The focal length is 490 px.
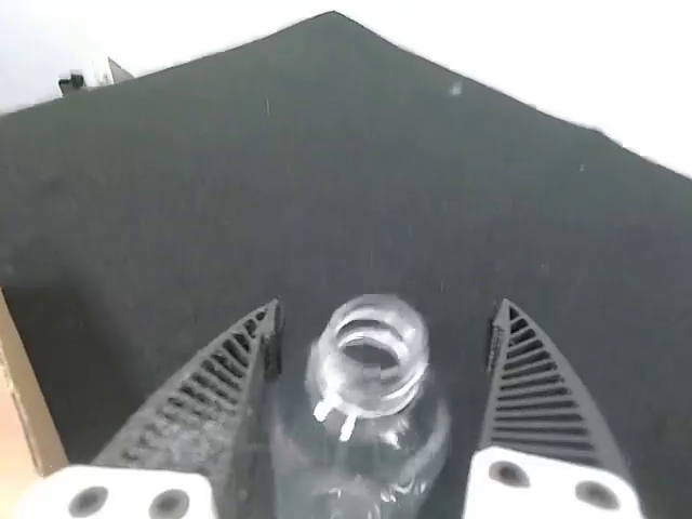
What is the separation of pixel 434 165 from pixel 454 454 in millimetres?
178

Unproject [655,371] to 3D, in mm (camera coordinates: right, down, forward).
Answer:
(134, 50, 209)

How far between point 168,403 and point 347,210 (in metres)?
0.20

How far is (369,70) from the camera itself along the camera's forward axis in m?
0.39

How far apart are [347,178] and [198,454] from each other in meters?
0.23

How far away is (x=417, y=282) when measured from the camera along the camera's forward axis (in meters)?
0.24

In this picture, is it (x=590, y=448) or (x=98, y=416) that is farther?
(x=98, y=416)

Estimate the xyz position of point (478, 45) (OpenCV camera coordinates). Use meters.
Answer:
(0.101, -0.151, 0.359)

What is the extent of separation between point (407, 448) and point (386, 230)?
11.8cm

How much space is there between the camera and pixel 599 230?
10.47 inches

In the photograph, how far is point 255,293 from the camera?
0.24 metres

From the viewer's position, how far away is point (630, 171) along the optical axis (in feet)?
0.98

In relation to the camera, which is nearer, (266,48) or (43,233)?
(43,233)

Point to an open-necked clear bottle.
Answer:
(374, 362)

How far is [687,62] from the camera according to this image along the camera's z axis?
10.93 inches

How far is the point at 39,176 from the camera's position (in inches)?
11.72

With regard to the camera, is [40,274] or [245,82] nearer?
[40,274]

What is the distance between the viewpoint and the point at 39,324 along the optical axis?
0.22 metres
